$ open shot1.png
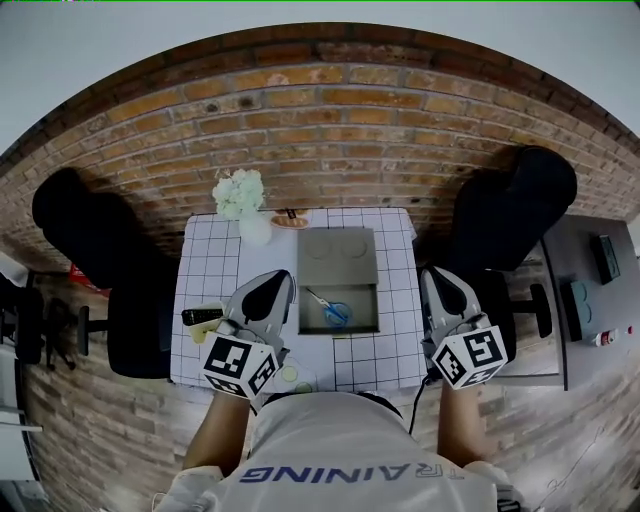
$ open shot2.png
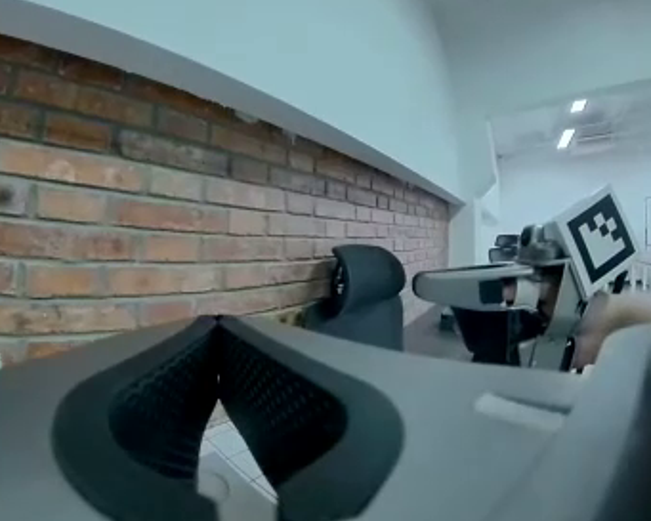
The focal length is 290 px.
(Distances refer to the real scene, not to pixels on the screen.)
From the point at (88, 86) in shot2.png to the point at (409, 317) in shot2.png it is 1582 mm.
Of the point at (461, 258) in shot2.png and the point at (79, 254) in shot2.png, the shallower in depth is the point at (79, 254) in shot2.png.
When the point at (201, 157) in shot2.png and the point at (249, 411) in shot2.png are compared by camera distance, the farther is the point at (201, 157) in shot2.png.
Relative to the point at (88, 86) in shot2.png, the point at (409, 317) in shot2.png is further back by 1275 mm.
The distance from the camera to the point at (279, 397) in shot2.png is 86 mm.
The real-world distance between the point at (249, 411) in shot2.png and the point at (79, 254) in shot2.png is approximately 398 mm.
